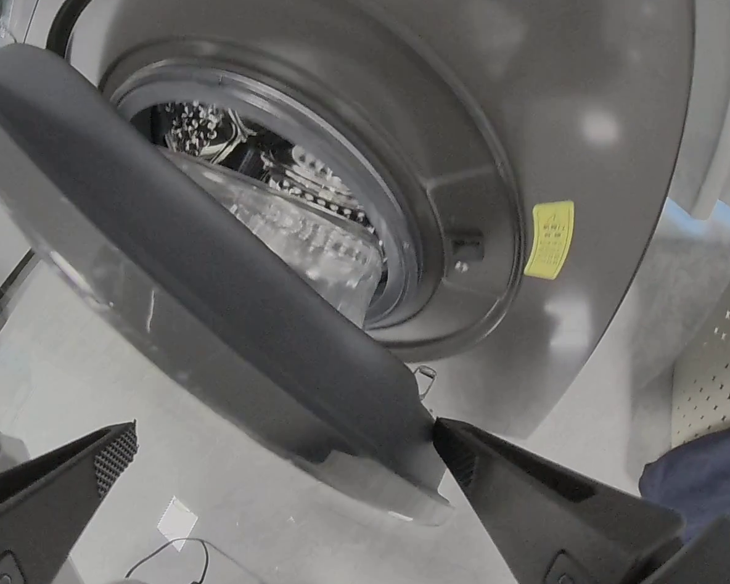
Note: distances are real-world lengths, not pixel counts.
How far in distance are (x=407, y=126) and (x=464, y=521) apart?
1.884ft

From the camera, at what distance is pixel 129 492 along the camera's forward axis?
633mm

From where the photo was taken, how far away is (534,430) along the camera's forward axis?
454mm

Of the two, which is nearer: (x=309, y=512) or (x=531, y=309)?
(x=531, y=309)

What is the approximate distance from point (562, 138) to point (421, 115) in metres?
0.061

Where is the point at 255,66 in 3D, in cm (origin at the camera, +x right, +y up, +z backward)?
(-5.1, 11.7, -13.6)

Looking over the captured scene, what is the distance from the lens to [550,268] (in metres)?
0.181

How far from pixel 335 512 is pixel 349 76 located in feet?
2.107

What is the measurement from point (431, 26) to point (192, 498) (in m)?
0.866

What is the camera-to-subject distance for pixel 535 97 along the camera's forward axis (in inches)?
4.23

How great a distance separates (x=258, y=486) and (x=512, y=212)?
2.229 ft

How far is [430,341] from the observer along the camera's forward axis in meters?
0.322

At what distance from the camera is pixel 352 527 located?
508 mm

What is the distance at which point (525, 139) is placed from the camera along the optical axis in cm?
12.5

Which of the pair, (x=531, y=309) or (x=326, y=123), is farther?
(x=531, y=309)

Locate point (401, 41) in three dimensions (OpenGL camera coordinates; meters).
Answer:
(0.020, 0.096, -0.107)

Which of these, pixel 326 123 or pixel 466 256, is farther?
pixel 466 256

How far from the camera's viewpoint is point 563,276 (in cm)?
18.2

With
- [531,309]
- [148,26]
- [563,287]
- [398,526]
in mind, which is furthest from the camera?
[398,526]

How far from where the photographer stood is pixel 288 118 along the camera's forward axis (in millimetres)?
154

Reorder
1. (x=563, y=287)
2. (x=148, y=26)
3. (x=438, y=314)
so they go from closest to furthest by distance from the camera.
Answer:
1. (x=148, y=26)
2. (x=563, y=287)
3. (x=438, y=314)

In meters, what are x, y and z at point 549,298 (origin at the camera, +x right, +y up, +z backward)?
(0.120, -0.006, -0.203)

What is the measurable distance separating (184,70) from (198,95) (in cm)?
1.8
